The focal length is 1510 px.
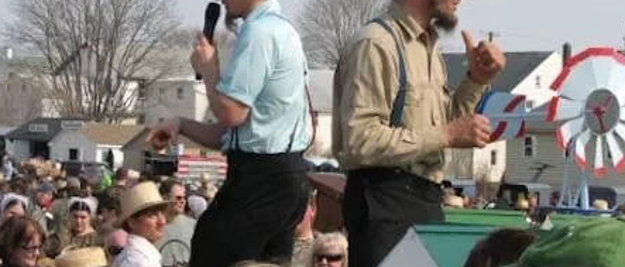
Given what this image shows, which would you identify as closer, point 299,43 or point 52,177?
point 299,43

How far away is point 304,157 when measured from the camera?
5.40 m

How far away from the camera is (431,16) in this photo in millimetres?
5247

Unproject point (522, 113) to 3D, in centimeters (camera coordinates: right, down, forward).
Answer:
(101, -9, 728)

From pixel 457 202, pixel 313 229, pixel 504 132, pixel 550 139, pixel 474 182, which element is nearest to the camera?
pixel 504 132

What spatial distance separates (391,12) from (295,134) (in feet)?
1.79

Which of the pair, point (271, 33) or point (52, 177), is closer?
point (271, 33)

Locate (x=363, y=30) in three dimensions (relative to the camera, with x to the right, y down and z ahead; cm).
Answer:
(17, -35, 519)

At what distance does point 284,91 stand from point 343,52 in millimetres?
253

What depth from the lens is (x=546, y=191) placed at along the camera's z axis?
4523 centimetres

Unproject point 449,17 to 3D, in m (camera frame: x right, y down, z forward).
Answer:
(0.48, -0.40, 5.28)

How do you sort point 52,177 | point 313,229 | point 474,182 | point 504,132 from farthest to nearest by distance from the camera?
point 474,182 → point 52,177 → point 313,229 → point 504,132

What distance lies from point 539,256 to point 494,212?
2.78 meters

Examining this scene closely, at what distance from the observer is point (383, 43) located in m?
5.09

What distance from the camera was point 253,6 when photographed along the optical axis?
521 cm

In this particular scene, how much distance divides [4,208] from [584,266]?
38.6 ft

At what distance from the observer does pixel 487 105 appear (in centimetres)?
790

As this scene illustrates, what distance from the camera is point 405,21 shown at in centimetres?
522

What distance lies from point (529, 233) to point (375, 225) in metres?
1.40

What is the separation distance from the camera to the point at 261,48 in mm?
5072

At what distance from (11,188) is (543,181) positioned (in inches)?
2052

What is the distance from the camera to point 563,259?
291 cm
